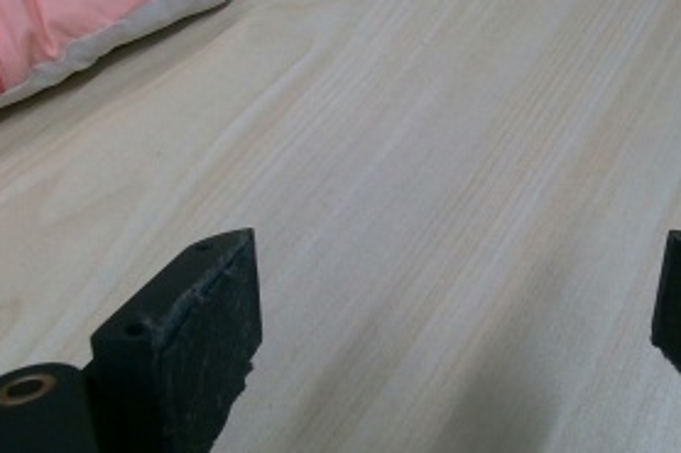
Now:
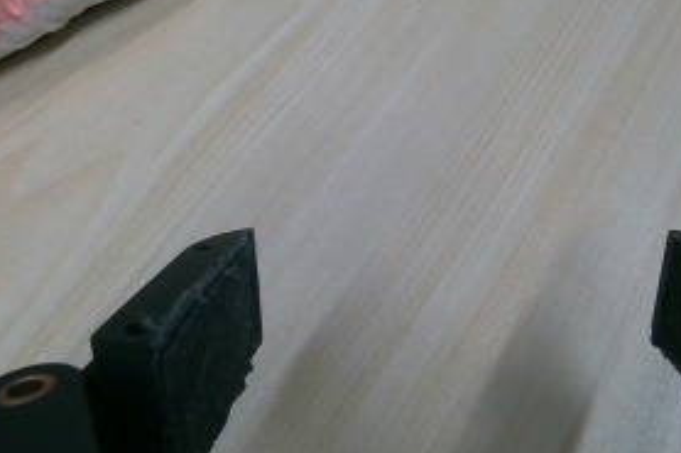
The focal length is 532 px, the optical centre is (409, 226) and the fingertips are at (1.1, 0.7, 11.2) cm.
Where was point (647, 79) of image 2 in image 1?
[635, 121]
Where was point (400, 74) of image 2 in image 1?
[403, 113]
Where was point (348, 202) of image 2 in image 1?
[352, 233]
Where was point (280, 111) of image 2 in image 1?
[290, 146]
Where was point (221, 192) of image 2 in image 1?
[234, 221]
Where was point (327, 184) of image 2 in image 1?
[332, 216]
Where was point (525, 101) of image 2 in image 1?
[519, 141]
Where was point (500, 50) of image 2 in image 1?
[497, 91]
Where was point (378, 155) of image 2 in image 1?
[381, 189]
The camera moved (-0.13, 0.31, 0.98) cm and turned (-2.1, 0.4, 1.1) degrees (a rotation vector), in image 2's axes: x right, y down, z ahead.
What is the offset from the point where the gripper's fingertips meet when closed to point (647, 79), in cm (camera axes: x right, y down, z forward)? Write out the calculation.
Same point in image 1: (635, 121)
Lens distortion: small
With the camera's turn undone = (635, 121) rotated by (2.1, -0.4, -1.1) degrees = (630, 97)
Parallax in y = 97 - 79 = 18 px
Pixels from centre = 97 - 226 = -129 px
Depth = (focal length * move down - pixels from centre * move ahead) / parallax = (532 * 0.31 - (-129) * 0.98) / 18 = (164.92 - (-126.42)) / 18 = 291.34 / 18 = 16.2 cm
Right of the camera = (x - centre x) * depth / focal length = (647 - 409) * 16.2 / 532 = 7.2 cm
Down from the camera = (y - centre y) * depth / focal length = (79 - 226) * 16.2 / 532 = -4.5 cm
From the fingertips = (right, down, depth) - fingertips = (7.2, -4.5, 16.2) - (1.1, 0.7, 11.2) = (6.1, -5.2, 5.0) cm
Would the fingertips close on that exact spot? no
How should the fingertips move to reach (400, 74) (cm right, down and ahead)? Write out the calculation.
Same point in image 1: (403, 113)
Lens distortion: small
With the camera's turn undone = (403, 113) rotated by (2.1, -0.4, -1.1) degrees = (397, 93)
Parallax in y = 93 - 74 = 19 px
Pixels from centre = 93 - 226 = -133 px
Depth = (focal length * move down - pixels from centre * move ahead) / parallax = (532 * 0.31 - (-133) * 0.98) / 19 = (164.92 - (-130.34)) / 19 = 295.26 / 19 = 15.5 cm
Right of the camera = (x - centre x) * depth / focal length = (400 - 409) * 15.5 / 532 = -0.3 cm
Down from the camera = (y - centre y) * depth / focal length = (74 - 226) * 15.5 / 532 = -4.4 cm
From the fingertips = (right, down, depth) - fingertips = (-0.3, -4.4, 15.5) - (1.1, 0.7, 11.2) = (-1.4, -5.1, 4.3) cm
Would the fingertips close on that exact spot? no
